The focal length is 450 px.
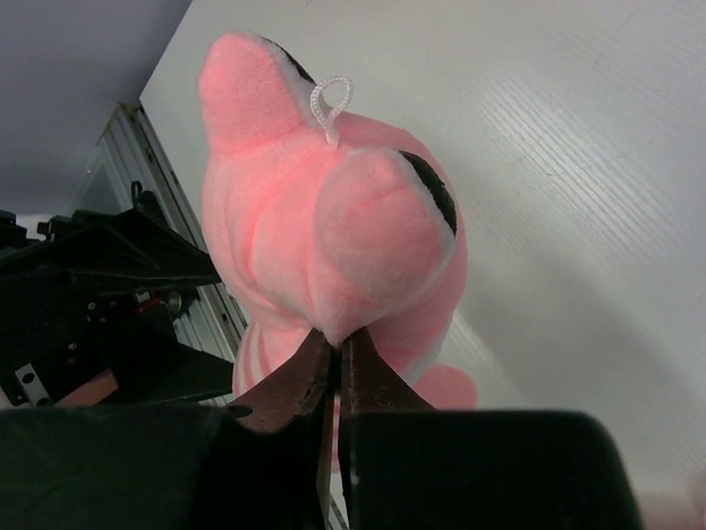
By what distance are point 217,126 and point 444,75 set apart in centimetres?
31.0

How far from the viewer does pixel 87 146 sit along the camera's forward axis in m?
0.768

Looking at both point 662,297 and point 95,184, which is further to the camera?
point 95,184

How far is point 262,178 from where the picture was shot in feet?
0.425

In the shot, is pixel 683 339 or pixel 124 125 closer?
pixel 683 339

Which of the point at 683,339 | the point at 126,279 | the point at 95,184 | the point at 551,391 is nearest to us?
the point at 126,279

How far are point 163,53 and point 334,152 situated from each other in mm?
715

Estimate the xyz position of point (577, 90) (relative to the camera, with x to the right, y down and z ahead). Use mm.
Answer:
(164, -128, 323)

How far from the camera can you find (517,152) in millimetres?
346

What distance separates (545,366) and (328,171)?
0.893ft

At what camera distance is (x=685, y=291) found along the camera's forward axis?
0.278 m

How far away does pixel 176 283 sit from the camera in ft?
0.795

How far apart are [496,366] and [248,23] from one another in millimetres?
491

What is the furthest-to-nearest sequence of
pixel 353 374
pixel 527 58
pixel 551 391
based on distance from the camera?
pixel 527 58, pixel 551 391, pixel 353 374

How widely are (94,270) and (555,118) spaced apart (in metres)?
0.323

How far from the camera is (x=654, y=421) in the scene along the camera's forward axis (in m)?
0.283

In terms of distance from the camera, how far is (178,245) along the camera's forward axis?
10.33 inches

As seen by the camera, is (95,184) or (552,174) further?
(95,184)

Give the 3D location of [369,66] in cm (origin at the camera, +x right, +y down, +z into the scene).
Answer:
(1.7, -19.4, 43.7)

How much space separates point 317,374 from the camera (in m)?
0.093

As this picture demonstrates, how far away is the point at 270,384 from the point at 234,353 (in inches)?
18.43

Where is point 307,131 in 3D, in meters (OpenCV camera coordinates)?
(-0.013, -0.038, 0.128)

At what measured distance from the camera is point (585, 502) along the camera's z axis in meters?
0.029
